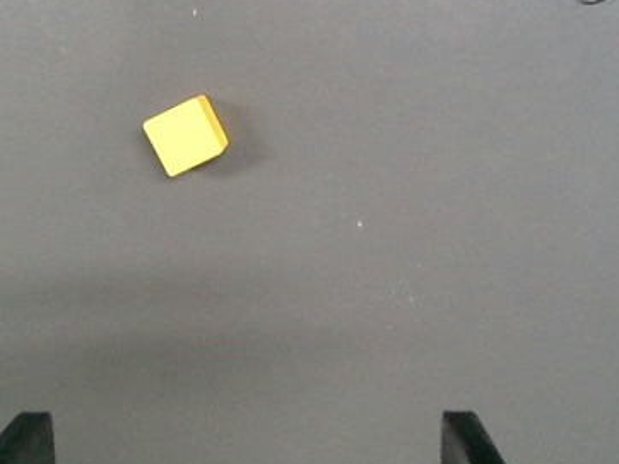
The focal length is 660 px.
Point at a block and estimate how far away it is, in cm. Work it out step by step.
Position in the image: (185, 136)
Edge pixels: (173, 108), (201, 164)
Apparent size = √((201 − 173)² + (164 − 108)²) = 63 px
Physical size ≈ 5.1 cm
Depth = focal length × physical size / apparent size = 660 × 5.1 / 63 = 53.4 cm
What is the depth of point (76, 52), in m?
0.58
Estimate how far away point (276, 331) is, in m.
0.62
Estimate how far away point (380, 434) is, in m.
0.64
